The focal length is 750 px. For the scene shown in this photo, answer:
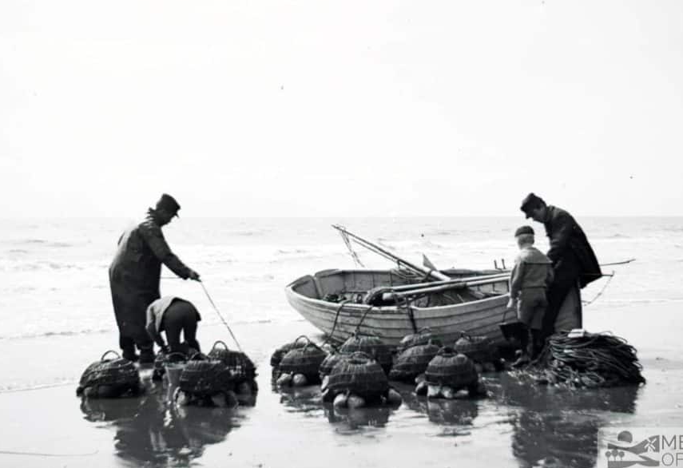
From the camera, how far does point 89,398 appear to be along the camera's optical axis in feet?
28.4

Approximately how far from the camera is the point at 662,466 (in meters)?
5.40

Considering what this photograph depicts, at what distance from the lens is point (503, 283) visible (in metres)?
12.9

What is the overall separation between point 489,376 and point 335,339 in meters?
3.02

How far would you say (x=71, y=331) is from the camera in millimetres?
15589

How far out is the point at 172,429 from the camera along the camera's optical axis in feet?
23.3

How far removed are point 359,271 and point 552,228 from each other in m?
6.32

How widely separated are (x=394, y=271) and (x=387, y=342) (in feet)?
13.6

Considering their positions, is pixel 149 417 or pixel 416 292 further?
pixel 416 292

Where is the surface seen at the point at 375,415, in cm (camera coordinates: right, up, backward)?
(33, -179, -740)

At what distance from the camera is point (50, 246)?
4843cm

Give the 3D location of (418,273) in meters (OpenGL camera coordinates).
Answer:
(1.41, -0.72, -13.64)

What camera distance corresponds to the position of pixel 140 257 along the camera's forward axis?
10.0 m

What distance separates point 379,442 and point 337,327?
504cm

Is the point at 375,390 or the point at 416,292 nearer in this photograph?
the point at 375,390

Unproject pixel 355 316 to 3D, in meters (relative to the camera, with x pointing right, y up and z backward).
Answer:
(0.21, -1.19, -10.84)

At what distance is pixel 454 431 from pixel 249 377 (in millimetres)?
2893

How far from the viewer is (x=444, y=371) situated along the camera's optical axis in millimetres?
8031

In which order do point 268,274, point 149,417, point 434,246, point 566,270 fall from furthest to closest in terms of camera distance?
point 434,246 > point 268,274 > point 566,270 > point 149,417

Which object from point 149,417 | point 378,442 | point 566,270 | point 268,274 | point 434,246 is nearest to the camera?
point 378,442

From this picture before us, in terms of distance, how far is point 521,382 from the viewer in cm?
892

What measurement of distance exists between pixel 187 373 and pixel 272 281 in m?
19.0
